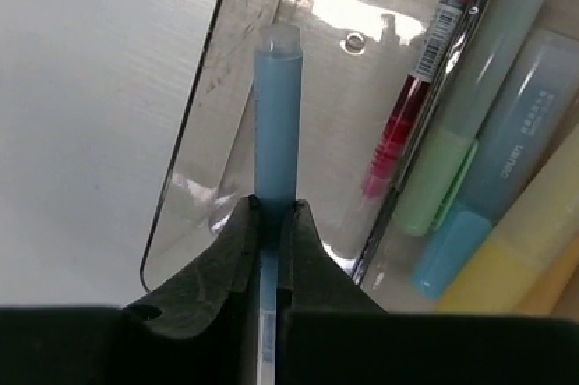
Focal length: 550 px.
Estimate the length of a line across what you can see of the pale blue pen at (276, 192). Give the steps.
True span ≈ 1.1 cm
Endpoints: (254, 191), (294, 193)
Span in pixels = √((294 − 254)² + (193 − 191)²) = 40 px
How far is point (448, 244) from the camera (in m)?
0.216
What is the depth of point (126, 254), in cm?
28.8
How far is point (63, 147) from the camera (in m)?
0.283
